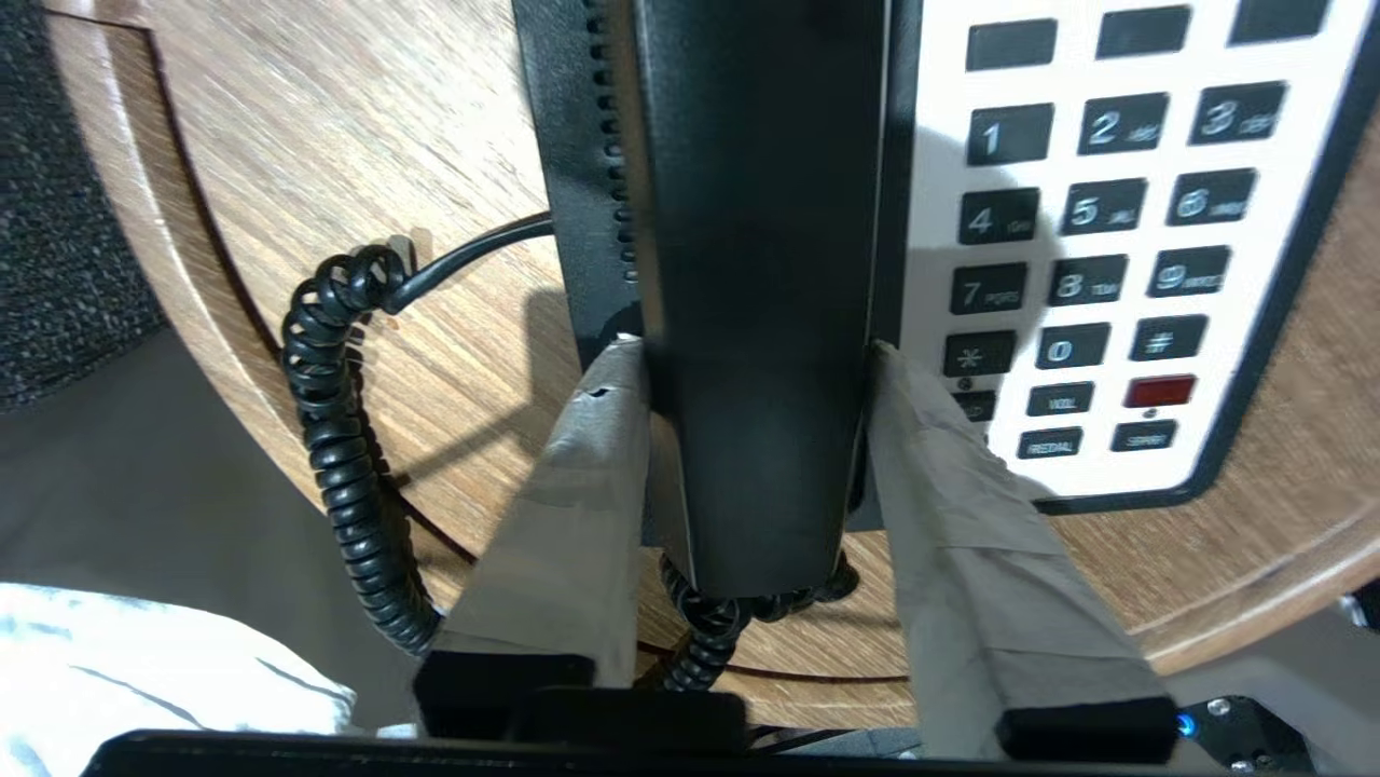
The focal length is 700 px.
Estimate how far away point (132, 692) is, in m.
0.29
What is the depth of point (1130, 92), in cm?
12.6
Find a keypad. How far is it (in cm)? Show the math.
Location: (1104, 201)
Endpoints: (1065, 210), (1142, 203)
Apparent size = sqrt((1142 - 1065)^2 + (210 - 203)^2) = 77 px
Actual size ≈ 1.5 cm
Depth = focal length * actual size / apparent size = 700 * 1.5 / 77 = 13.6 cm
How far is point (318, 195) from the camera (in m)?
0.19
